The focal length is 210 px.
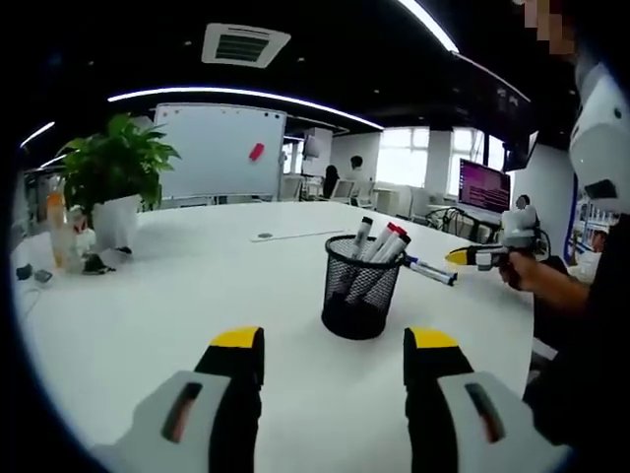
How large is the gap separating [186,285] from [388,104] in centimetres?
476.7

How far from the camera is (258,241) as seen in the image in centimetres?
50.8

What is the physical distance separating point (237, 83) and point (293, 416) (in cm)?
431.9

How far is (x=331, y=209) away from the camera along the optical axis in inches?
41.53

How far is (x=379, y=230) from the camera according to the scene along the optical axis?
74.8 cm

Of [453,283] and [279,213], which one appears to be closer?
[453,283]

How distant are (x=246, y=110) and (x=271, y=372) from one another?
1.44 meters

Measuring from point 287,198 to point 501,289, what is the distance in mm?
2698

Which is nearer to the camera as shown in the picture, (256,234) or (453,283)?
(453,283)

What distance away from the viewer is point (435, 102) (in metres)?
2.96

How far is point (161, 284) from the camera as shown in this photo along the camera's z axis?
26.3 cm

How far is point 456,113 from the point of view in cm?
301.0

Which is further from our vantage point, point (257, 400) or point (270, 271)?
point (270, 271)

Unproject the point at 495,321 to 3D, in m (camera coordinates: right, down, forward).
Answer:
(0.276, 0.136, 0.238)

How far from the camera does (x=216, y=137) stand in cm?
105.8

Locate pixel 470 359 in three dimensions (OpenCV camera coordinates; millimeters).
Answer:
(173, 146, 177)

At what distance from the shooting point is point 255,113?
1151mm

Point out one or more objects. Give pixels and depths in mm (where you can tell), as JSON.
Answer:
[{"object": "potted plant", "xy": [113, 177]}, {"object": "black mesh pen holder", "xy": [358, 291]}, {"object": "white table", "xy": [177, 315], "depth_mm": 209}, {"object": "whiteboard", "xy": [217, 153], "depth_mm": 1097}, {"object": "blue marker", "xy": [429, 271], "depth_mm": 396}]
